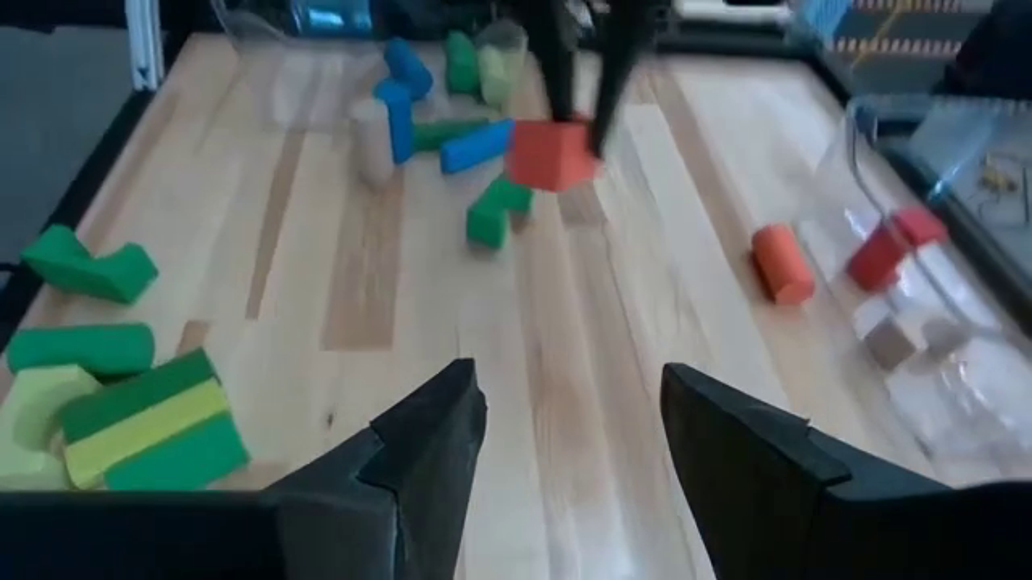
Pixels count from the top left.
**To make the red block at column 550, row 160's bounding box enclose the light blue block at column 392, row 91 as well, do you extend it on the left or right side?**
left

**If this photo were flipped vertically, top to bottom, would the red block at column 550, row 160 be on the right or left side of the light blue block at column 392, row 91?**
right

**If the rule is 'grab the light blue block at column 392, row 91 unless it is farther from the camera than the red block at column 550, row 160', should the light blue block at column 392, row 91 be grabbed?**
no

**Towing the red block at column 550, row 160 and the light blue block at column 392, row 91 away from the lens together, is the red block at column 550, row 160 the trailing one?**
yes

